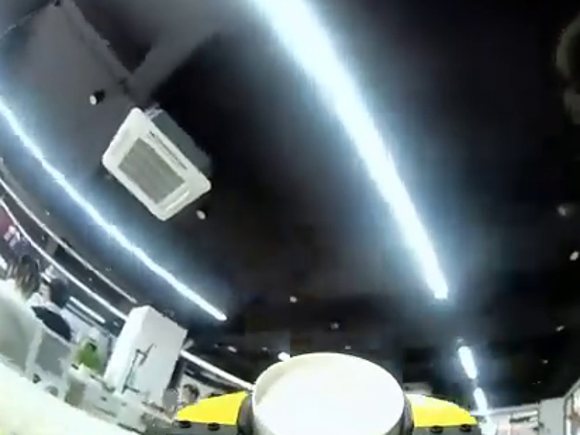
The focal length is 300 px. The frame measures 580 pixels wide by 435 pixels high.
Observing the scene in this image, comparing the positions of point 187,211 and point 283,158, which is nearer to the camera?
point 283,158

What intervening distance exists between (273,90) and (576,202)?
7.979ft

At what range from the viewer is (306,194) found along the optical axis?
244.6cm

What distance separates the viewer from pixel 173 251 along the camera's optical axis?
3.540m

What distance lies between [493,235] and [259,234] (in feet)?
7.042

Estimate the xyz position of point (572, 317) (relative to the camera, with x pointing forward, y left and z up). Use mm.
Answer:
(2196, -3348, -1059)

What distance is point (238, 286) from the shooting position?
11.964 ft

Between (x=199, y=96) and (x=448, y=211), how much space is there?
213.2 cm

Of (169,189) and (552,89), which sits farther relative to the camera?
(169,189)

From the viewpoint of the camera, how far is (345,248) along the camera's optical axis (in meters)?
2.692

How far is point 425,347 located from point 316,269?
1.988 metres

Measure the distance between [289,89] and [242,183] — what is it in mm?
955

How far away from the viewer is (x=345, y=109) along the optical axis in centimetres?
181.0

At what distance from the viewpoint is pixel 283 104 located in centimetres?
199.7

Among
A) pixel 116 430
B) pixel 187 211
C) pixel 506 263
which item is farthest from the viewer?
pixel 187 211

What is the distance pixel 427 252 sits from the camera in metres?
2.232

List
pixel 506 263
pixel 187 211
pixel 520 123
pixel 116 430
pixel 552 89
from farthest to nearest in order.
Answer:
pixel 187 211
pixel 506 263
pixel 520 123
pixel 552 89
pixel 116 430

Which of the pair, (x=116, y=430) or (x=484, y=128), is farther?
(x=484, y=128)

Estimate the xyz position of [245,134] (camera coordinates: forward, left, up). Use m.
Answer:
(2.247, 0.353, 0.648)

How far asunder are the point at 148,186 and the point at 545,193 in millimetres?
3256

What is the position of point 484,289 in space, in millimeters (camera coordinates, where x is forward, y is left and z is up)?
(2431, -1923, -664)

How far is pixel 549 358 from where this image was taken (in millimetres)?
2784

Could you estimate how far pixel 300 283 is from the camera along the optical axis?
10.623 ft
